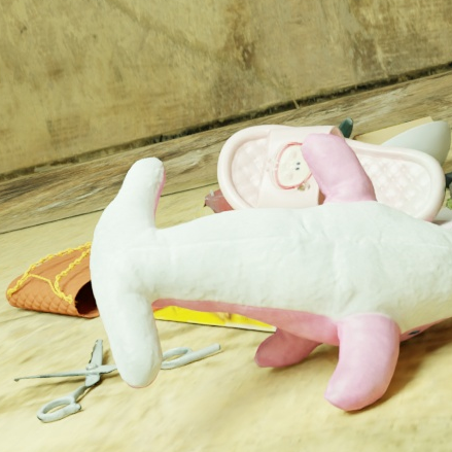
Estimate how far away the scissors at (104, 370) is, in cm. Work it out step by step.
Edges: (39, 419), (218, 344)
Real span across the line of sight: about 14.8 cm
Span in the image = sqrt((218 - 39)^2 + (419 - 344)^2) = 194 px
Focal length: about 940 px
Depth = focal length * real span / span in the image = 940 * 14.8 / 194 = 71.7 cm
